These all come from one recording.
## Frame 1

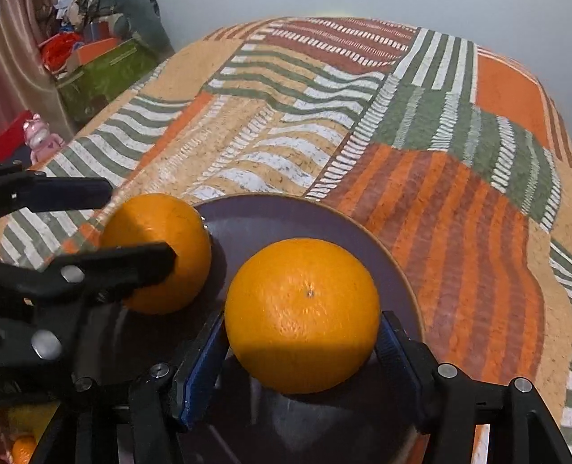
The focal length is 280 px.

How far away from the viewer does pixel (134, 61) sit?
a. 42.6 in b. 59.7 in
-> a
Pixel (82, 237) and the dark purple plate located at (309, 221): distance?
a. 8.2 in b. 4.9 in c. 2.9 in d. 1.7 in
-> a
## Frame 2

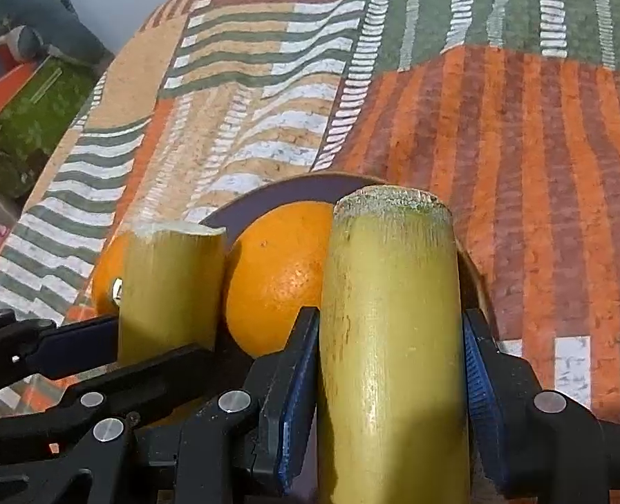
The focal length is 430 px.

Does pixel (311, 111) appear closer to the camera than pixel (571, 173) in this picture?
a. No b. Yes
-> a
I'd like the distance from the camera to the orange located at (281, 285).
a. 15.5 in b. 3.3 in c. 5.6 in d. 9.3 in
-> c
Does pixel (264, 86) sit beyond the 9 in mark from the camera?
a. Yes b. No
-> a
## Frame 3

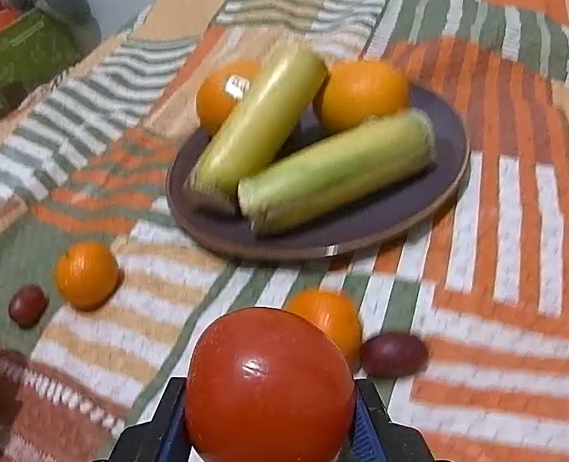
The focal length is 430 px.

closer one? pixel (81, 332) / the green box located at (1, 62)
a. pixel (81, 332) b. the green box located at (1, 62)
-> a
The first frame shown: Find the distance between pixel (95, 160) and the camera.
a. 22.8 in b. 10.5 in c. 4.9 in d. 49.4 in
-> b
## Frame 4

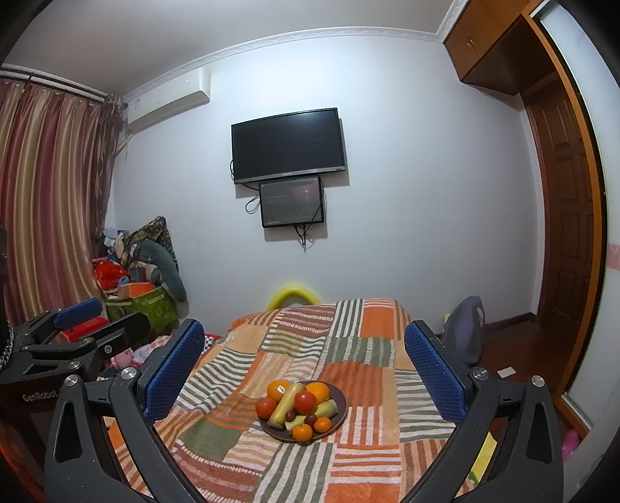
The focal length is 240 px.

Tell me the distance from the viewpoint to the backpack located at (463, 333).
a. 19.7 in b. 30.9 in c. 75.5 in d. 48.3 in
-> d
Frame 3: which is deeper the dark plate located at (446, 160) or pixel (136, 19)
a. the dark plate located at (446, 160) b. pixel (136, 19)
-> b
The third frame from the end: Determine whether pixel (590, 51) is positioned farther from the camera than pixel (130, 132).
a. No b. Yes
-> a
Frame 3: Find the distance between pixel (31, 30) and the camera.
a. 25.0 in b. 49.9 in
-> b
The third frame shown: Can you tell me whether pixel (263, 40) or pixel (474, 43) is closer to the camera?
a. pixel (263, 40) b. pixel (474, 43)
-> b
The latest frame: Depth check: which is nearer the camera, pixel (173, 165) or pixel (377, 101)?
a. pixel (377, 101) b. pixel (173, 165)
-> a
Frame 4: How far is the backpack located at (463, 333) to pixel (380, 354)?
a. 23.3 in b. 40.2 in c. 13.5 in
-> b
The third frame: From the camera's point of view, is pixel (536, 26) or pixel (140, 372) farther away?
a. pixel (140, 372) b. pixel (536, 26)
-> b
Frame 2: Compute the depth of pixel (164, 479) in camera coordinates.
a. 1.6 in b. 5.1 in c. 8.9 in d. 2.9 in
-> d
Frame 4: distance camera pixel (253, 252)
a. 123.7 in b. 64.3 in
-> b
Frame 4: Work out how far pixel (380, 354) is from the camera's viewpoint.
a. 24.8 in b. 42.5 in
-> a
